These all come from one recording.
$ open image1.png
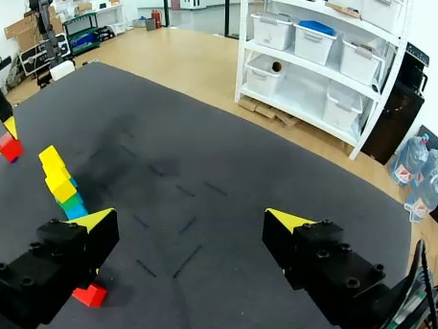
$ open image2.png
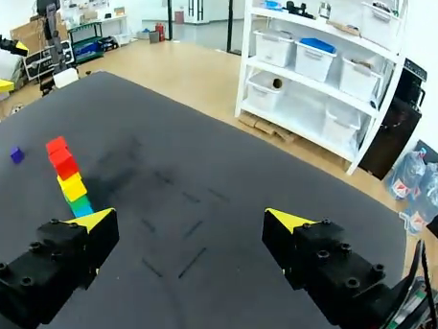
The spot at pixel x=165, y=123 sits 0.47 meters from the camera.
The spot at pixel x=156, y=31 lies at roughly 3.27 meters from the camera.
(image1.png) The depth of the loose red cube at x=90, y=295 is 0.17 meters.
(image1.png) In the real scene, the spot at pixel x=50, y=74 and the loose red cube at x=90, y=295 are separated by 3.14 meters, point to point.
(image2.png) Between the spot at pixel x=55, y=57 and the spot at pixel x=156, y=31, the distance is 2.21 meters.
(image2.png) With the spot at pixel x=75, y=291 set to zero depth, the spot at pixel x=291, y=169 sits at 0.21 meters.
